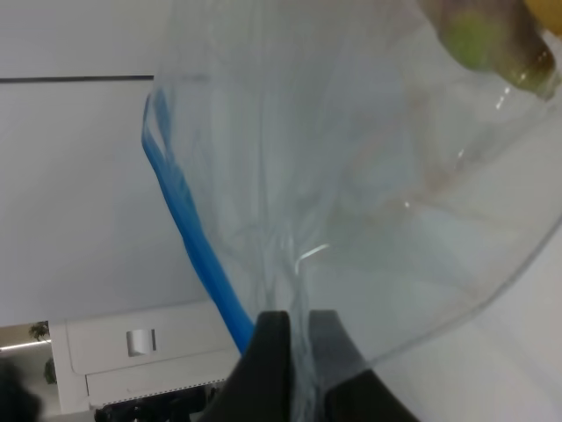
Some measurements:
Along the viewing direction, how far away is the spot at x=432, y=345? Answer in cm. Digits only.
31.0
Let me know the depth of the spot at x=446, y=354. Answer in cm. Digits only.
30.2
